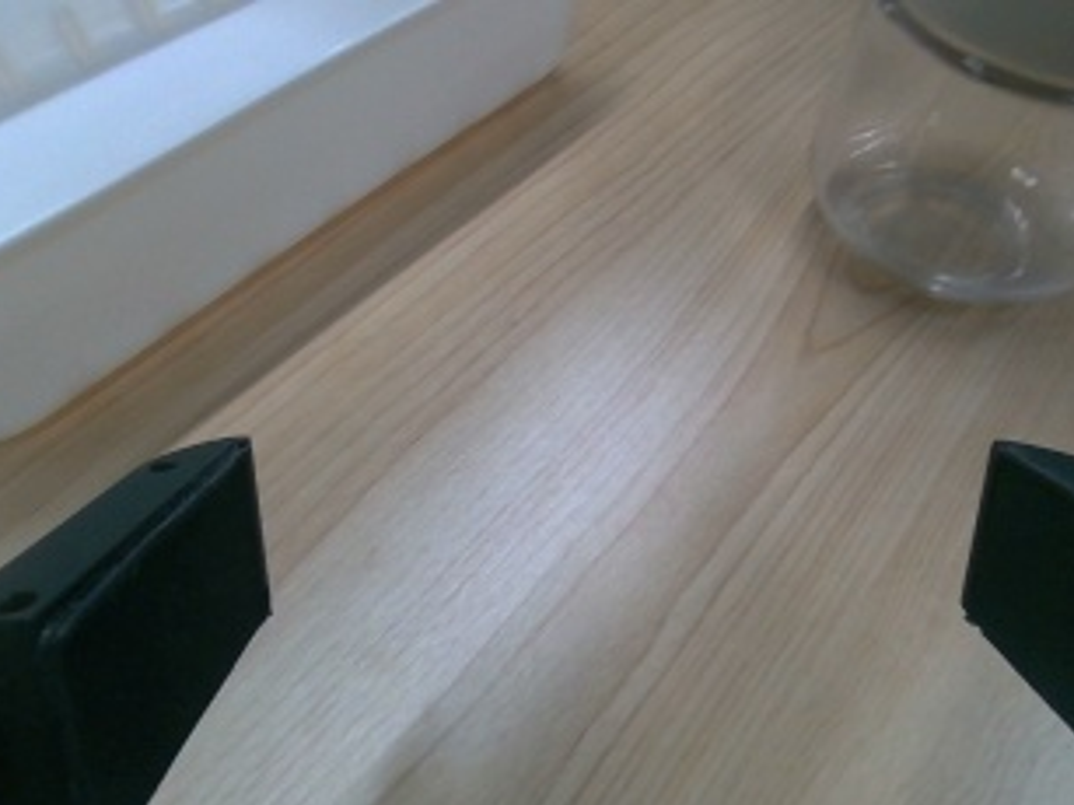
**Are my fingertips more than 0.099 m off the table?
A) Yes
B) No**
B)

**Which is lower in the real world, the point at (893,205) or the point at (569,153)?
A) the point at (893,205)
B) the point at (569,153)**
B)

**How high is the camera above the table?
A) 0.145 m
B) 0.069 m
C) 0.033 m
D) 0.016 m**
A)

